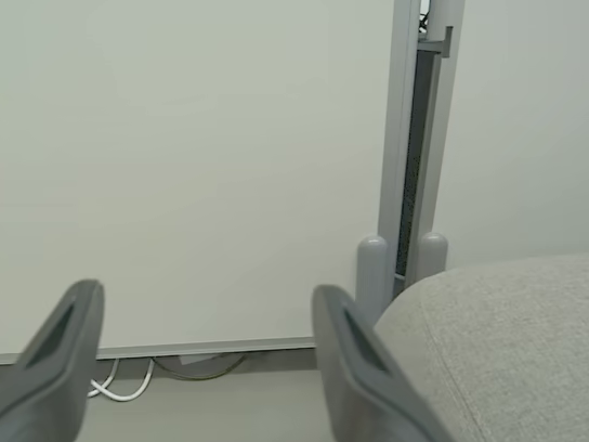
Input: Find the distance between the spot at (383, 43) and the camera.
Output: 64.4 centimetres
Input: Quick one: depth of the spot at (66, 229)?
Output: 68.2 centimetres
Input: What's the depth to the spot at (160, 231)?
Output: 70.0 centimetres
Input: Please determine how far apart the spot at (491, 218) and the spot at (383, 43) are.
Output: 27.7 centimetres
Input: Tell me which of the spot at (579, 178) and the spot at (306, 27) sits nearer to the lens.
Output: the spot at (306, 27)
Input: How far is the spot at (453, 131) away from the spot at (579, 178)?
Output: 18.5 centimetres
